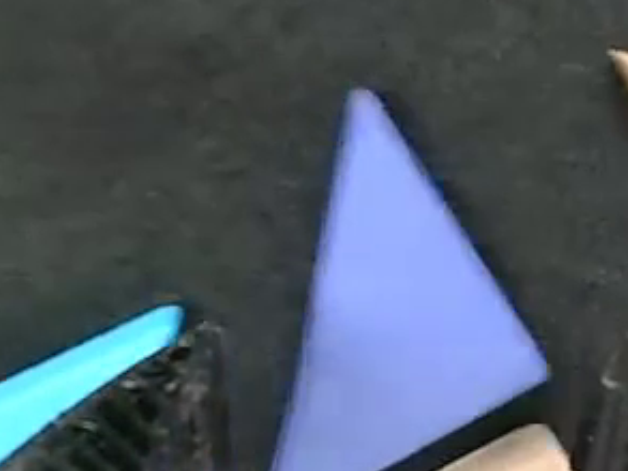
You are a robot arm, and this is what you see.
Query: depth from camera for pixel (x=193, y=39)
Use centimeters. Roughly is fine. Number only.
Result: 13
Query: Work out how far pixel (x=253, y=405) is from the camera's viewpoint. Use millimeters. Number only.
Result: 150
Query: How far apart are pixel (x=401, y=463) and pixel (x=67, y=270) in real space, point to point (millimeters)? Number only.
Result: 60
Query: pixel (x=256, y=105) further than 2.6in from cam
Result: Yes.
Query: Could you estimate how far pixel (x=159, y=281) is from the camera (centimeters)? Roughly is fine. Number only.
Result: 14
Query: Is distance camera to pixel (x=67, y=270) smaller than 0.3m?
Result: Yes.
